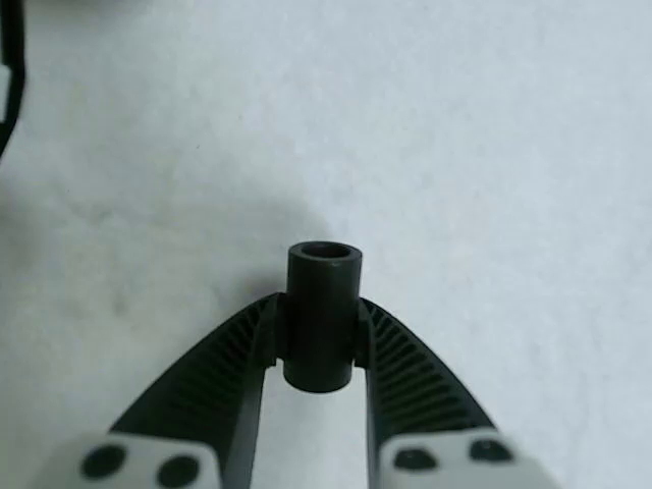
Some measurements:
**Which has more distance from the camera: the black sleeve at (323, 311) or pixel (308, 39)?**
pixel (308, 39)

**Calculate the distance from pixel (169, 460) to the black sleeve at (323, 311). (in cm) Round it.**
5 cm

**Guess how far pixel (121, 399) is from the lens. (in cm) Round it.**
15 cm

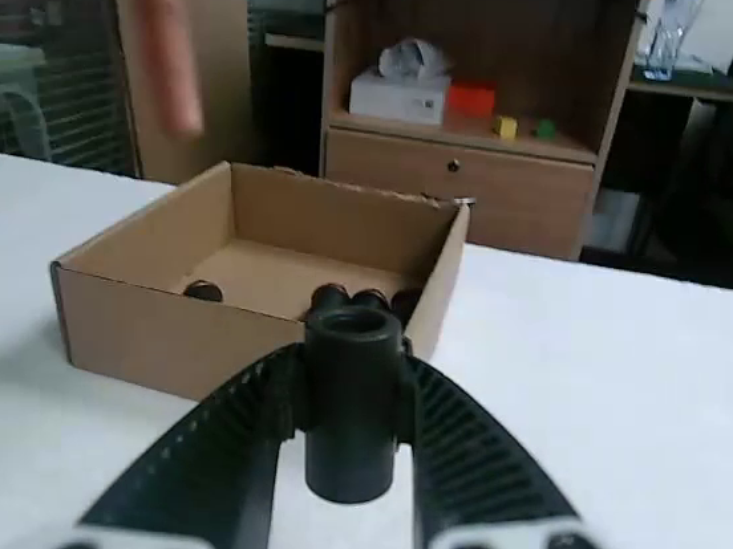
**Which has more distance from the camera: pixel (409, 272) or the black sleeve at (355, 451)?**
pixel (409, 272)

**Calculate the distance from pixel (627, 212) to the black sleeve at (355, 451). (in cm) Round it.**
211 cm

**Guess how far pixel (561, 105) is from the lens. (in cm) Round it.**
134 cm

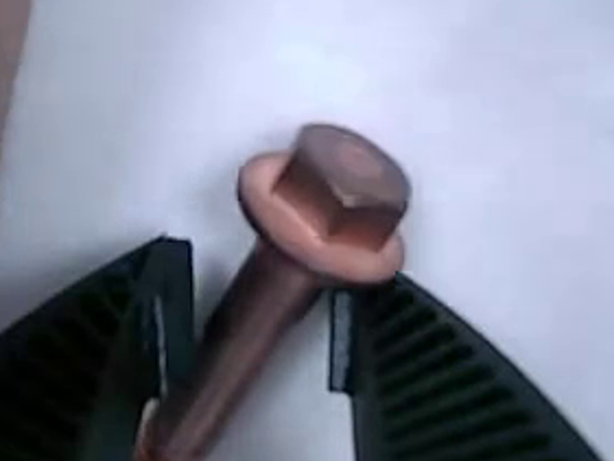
**Calculate the distance from the copper bolt at (293, 241) to pixel (549, 143). (in cm) Round it.**
3 cm

**Guess how far pixel (265, 33) is from the lens. (in cm) Round it.**
12 cm

